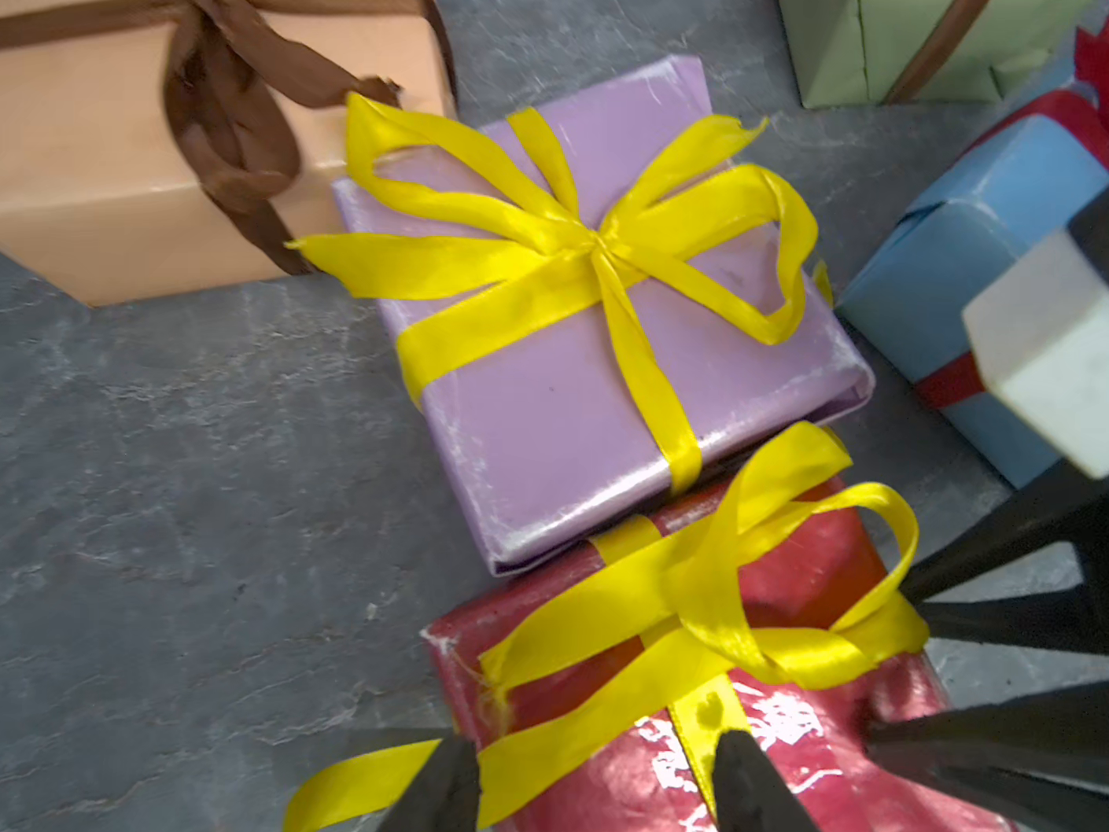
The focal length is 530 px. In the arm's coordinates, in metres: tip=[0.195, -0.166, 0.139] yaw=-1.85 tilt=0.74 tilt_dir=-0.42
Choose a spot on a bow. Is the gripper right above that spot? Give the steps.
Bow: pixel (711, 605)
Going straight down, the gripper lands at: (561, 718)
Error right in the image ≈ 0.036 m
Error up in the image ≈ 0.026 m
Image right, in the arm's axes = (cos(yaw), sin(yaw)) = (cos(-1.85), sin(-1.85)) = (-0.276, -0.961)
Image up, in the arm's axes = (-sin(yaw), cos(yaw)) = (0.961, -0.276)
Move = error right * image right + error up * image up = 0.036 * (-0.276, -0.961) + 0.026 * (0.961, -0.276) = (0.015, -0.042) m
New position = tip + move = (0.195, -0.166) + (0.015, -0.042) = (0.210, -0.208) m
Distance to move = sqrt(0.015^2 + (-0.042)^2) = 0.045 m
Lined up (within 0.02 m)? 0.045 >= 0.02, so no
